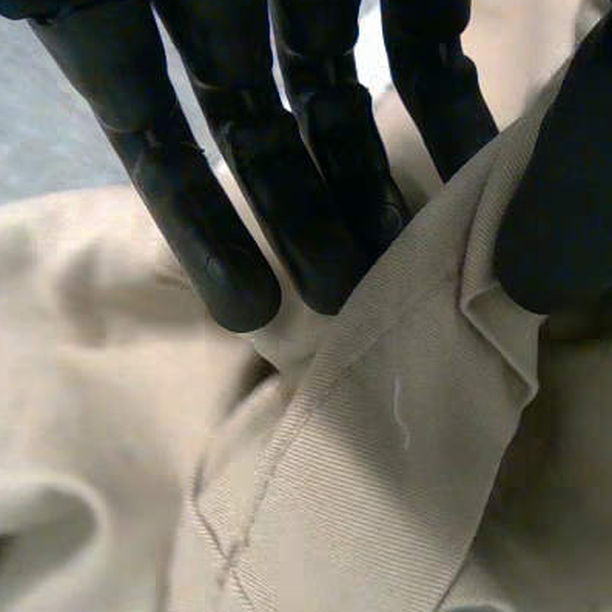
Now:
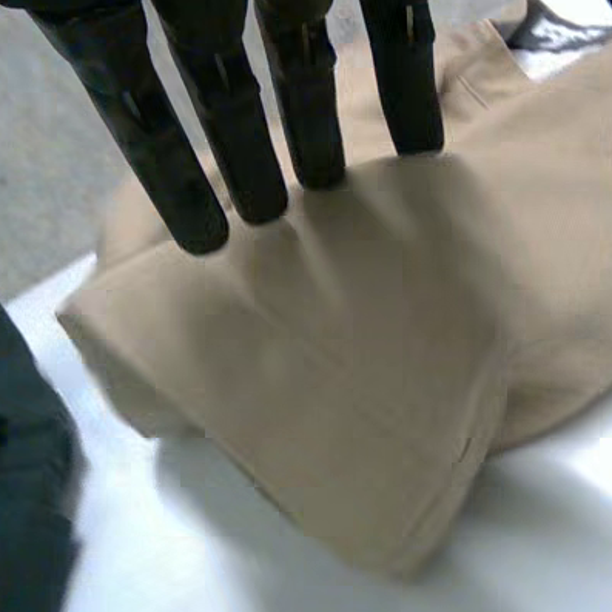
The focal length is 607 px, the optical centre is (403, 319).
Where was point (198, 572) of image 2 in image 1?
out of view
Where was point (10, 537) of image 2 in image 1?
out of view
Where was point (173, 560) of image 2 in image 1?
out of view
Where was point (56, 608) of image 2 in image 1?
out of view
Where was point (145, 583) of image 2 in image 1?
out of view
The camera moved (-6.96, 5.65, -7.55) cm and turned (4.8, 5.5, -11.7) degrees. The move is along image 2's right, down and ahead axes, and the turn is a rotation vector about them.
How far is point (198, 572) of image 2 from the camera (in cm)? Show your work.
In image 1: out of view, so can't triangulate
Depth by eye ≈ 19.9 cm
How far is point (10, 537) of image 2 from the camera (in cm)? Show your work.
In image 1: out of view, so can't triangulate
Depth by eye ≈ 20.9 cm
